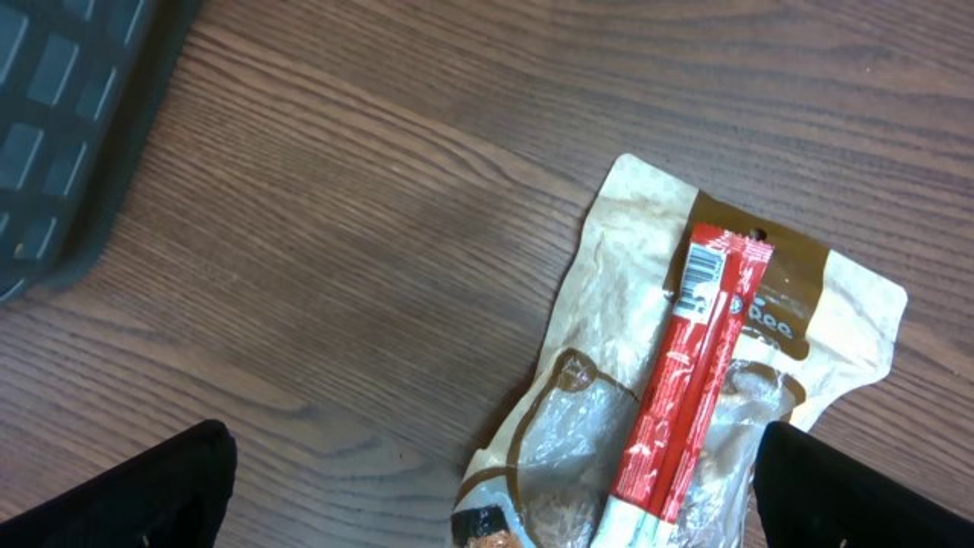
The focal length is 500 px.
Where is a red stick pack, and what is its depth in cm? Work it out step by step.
Pixel: (728, 258)
Edge pixels: (643, 509), (734, 235)
Apparent size = sqrt((734 - 643)**2 + (509 - 235)**2) = 289 px
Real size ~ 12.5 cm
Depth = focal length * real size / apparent size = 500 * 12.5 / 289 = 21.6 cm
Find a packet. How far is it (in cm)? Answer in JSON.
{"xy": [813, 349], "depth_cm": 22.0}
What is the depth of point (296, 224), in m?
0.264
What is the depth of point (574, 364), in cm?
23.9
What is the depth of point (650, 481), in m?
0.211
